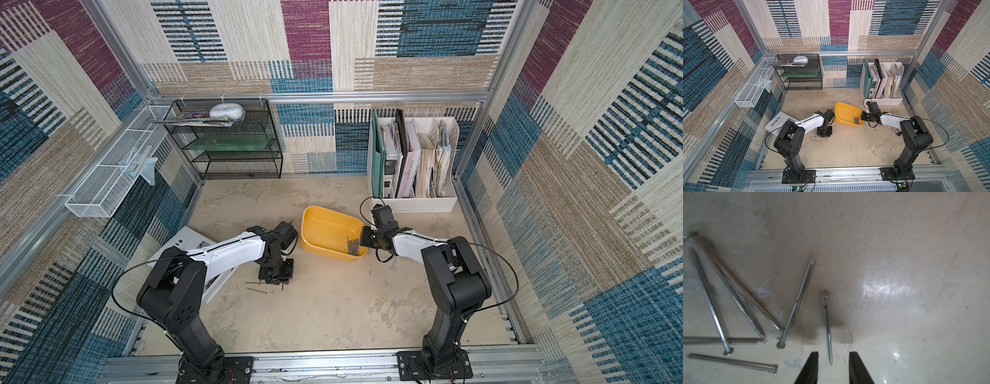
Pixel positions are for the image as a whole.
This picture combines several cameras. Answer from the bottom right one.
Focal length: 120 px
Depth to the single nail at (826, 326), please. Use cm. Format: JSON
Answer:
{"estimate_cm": 9.4}
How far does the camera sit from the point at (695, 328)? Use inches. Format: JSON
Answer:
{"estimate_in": 3.6}
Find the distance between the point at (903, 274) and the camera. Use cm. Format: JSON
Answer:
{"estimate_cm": 7.7}
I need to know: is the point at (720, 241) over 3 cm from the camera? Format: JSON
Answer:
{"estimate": true}
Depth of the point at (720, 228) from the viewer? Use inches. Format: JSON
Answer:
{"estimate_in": 2.5}
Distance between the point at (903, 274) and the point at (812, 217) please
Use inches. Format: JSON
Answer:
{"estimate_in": 2.4}
